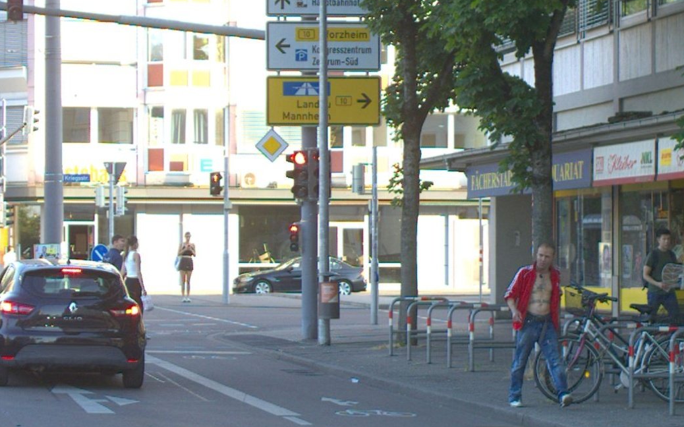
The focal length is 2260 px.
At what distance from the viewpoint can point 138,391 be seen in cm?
2424

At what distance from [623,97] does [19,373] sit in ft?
51.0

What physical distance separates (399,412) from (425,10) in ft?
38.4

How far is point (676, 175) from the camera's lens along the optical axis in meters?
30.5

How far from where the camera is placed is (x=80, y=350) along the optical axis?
974 inches

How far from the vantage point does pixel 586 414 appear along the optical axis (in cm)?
2106

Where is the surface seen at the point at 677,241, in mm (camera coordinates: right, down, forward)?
(4574, 381, 30822)

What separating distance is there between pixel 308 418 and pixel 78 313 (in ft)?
14.7

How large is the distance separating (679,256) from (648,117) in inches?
87.0

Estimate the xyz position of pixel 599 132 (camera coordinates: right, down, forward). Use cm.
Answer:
(372, -115, 3271)

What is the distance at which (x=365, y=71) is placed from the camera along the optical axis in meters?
38.1

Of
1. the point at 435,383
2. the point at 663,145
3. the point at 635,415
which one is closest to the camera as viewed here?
the point at 635,415

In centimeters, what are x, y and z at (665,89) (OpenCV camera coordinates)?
(509, -193, 3560)

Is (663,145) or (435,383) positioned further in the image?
(663,145)

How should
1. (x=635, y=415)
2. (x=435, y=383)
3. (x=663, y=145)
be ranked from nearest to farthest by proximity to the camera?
(x=635, y=415) → (x=435, y=383) → (x=663, y=145)

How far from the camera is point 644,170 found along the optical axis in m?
31.8

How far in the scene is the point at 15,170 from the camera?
76954mm

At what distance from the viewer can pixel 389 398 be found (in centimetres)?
2424

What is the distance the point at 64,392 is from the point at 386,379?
5159mm

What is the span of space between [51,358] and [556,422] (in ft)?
21.8

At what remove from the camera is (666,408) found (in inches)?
862
